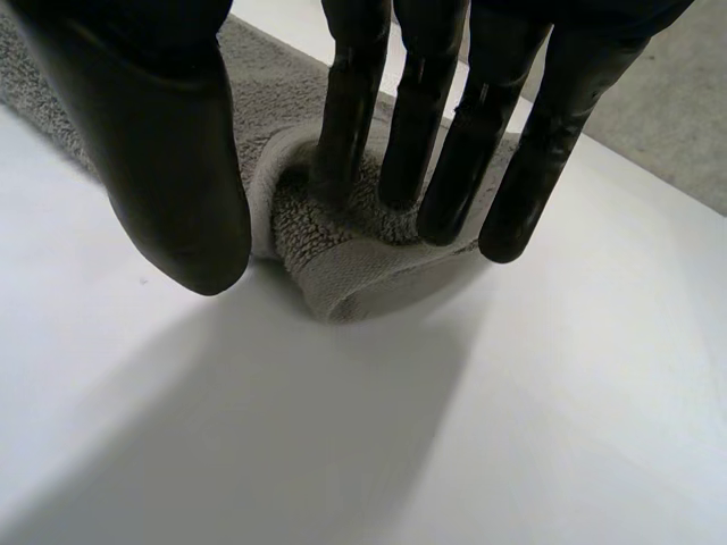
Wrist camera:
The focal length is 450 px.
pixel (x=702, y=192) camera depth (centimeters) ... 58.8
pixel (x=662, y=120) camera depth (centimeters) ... 56.9
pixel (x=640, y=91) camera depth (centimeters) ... 56.3
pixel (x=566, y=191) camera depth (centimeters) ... 44.4
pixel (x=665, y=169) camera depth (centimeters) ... 59.3
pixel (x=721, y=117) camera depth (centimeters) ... 54.2
